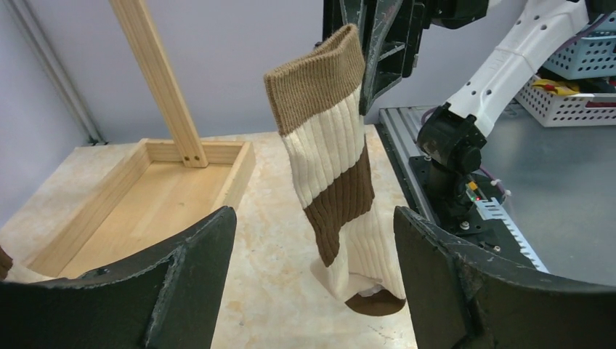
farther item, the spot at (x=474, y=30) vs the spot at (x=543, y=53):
The spot at (x=474, y=30)
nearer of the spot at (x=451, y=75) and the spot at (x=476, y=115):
The spot at (x=476, y=115)
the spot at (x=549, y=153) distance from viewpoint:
616mm
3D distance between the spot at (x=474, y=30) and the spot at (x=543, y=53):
321mm
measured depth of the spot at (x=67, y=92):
705mm
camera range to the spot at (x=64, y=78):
693mm
